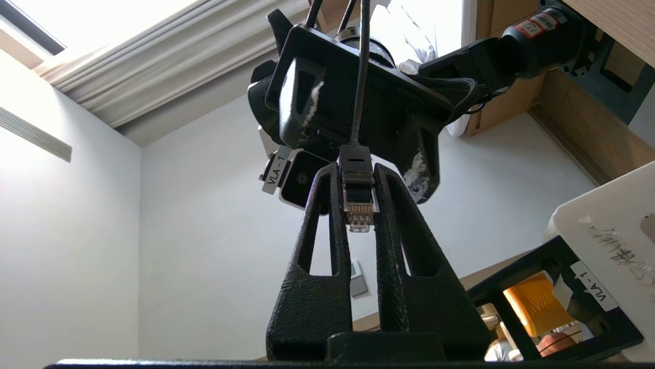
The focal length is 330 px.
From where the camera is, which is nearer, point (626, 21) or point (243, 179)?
point (626, 21)

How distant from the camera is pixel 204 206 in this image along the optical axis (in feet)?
7.552

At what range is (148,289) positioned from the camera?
2.115m

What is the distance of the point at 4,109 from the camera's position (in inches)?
74.06

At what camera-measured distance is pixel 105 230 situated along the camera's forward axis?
211.8cm

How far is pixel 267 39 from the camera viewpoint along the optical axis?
2.434 metres

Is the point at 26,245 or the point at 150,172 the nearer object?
the point at 26,245

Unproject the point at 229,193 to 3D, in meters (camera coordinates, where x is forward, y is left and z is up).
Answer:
(2.288, 0.695, -0.047)

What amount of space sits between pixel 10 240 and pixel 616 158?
9.415 feet

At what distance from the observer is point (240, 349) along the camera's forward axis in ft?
5.725

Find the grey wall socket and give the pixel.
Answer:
(357, 280)

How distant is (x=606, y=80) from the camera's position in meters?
0.463

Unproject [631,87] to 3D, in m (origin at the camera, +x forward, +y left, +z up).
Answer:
(0.431, -0.399, 0.132)

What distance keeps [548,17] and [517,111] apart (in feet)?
5.016

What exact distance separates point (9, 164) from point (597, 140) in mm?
2981

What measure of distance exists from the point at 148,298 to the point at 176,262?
26.8 centimetres

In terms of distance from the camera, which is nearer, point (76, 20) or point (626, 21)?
point (626, 21)

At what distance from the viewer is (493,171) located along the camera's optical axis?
1750 millimetres
